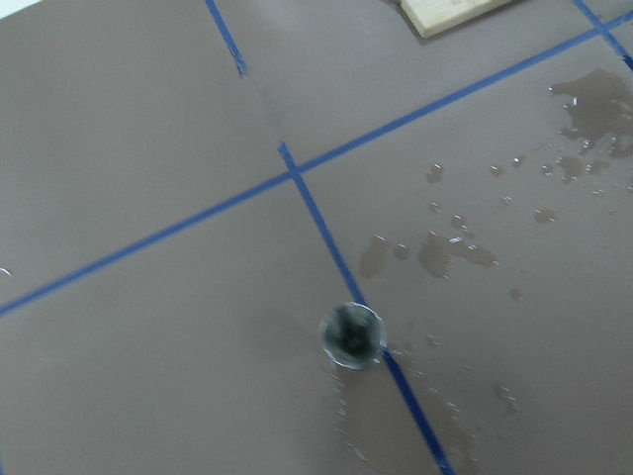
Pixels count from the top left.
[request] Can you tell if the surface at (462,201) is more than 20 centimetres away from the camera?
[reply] yep
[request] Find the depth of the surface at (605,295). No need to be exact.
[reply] 45 centimetres
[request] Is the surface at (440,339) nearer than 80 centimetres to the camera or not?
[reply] yep
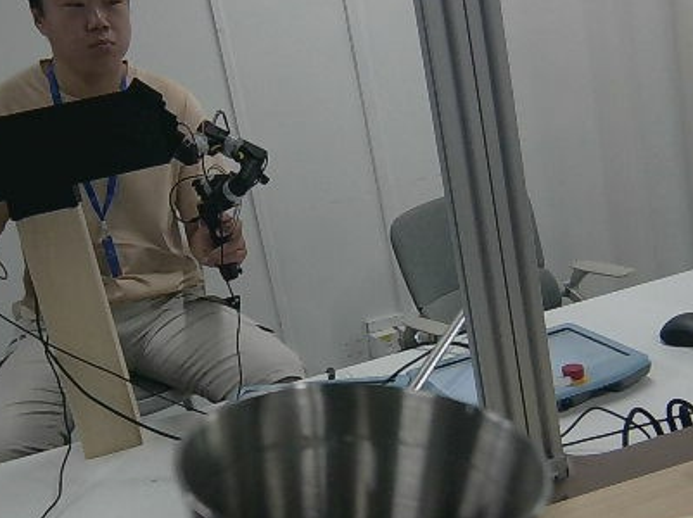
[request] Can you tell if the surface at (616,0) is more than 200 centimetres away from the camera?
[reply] yep
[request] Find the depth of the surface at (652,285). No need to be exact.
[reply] 157 centimetres
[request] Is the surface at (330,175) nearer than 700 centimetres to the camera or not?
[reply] yep
